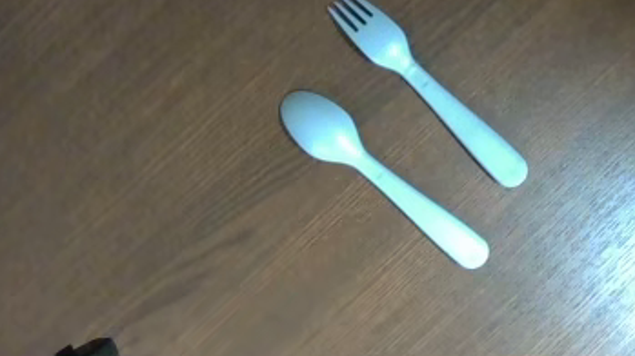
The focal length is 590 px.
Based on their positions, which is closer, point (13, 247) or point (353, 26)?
point (353, 26)

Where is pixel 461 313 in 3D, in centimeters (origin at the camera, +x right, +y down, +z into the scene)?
(9.4, 8.8, 37.7)

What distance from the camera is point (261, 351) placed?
386mm

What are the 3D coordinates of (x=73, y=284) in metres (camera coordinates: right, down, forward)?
(-0.144, 0.064, 0.384)

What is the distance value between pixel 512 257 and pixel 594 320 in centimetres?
7.3

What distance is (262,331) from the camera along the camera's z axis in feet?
1.26

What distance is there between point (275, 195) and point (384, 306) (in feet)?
0.33

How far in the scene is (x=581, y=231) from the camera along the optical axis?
1.203ft

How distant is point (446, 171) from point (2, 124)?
0.26 meters

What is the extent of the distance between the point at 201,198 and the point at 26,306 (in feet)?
0.40

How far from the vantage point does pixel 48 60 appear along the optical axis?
36.7cm

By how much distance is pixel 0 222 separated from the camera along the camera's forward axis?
0.38 metres

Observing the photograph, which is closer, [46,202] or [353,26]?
[353,26]

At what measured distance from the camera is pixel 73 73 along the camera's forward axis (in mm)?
367

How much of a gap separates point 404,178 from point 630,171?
5.88 inches

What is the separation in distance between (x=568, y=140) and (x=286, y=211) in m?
0.18

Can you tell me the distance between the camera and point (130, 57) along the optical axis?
0.36m

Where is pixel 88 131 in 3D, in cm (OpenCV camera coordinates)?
(-13.2, -2.8, 37.1)

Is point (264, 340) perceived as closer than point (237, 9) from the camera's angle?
No

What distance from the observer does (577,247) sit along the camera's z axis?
0.37 m

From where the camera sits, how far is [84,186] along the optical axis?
376 mm
